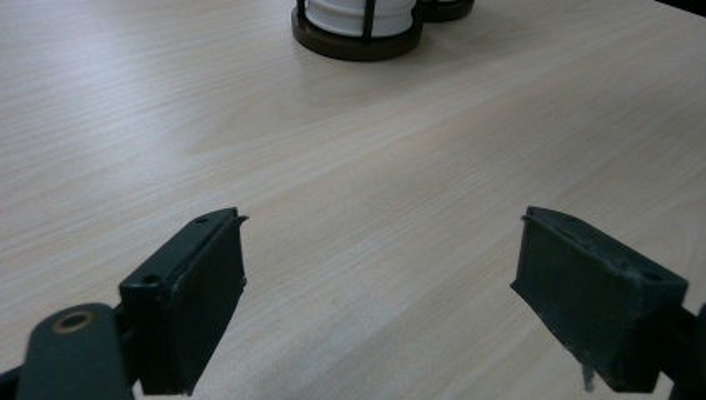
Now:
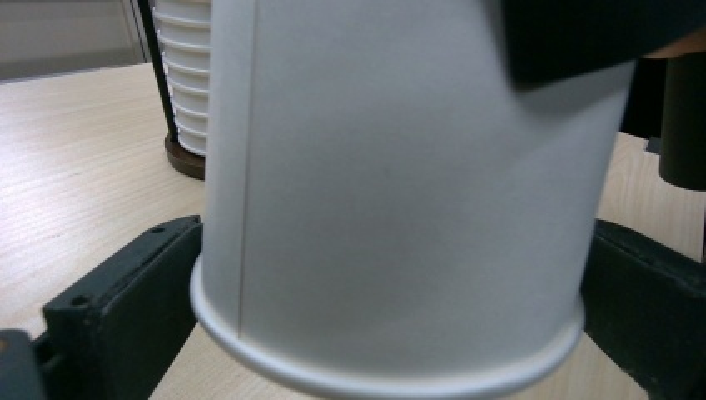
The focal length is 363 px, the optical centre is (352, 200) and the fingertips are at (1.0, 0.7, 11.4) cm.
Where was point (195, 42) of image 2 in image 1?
out of view
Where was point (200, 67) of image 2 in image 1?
out of view
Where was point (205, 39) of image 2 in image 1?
out of view
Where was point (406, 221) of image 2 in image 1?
out of view
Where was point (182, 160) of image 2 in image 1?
[311, 35]
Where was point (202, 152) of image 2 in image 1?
[340, 30]
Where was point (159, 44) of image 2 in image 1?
out of view
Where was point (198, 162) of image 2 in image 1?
[334, 40]
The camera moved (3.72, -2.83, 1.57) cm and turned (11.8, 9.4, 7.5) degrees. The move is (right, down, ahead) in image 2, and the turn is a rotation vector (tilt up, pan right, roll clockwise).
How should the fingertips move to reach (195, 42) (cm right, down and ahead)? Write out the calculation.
Match in image 1: out of view, so can't triangulate
Depth ≈ 22.0 cm
Right of the camera ≈ -9.6 cm
Down from the camera ≈ -9.7 cm
Offset = (right, down, depth) - fingertips = (-9.6, -9.7, 22.0) - (1.0, 0.7, 11.4) = (-10.6, -10.4, 10.6) cm
Is that point where the fingertips would close? no
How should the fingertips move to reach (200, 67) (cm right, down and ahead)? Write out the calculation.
Match in image 1: out of view, so can't triangulate
Depth ≈ 22.8 cm
Right of the camera ≈ -9.7 cm
Down from the camera ≈ -8.4 cm
Offset = (right, down, depth) - fingertips = (-9.7, -8.4, 22.8) - (1.0, 0.7, 11.4) = (-10.7, -9.1, 11.4) cm
Is that point where the fingertips would close? no
